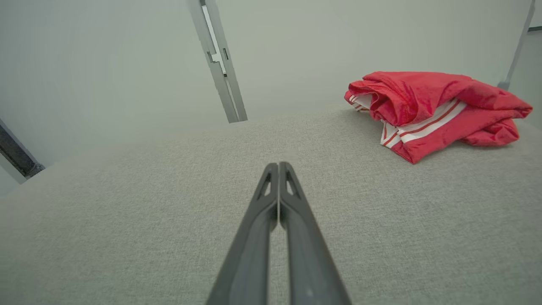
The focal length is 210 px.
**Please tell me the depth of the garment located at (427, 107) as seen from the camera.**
approx. 9.9 inches

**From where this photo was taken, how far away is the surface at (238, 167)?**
approx. 12.5 inches

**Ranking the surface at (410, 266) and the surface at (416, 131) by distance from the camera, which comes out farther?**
the surface at (416, 131)

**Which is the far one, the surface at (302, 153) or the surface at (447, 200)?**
the surface at (302, 153)

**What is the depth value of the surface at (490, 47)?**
approx. 25.6 inches

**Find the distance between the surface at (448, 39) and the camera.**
approx. 25.4 inches

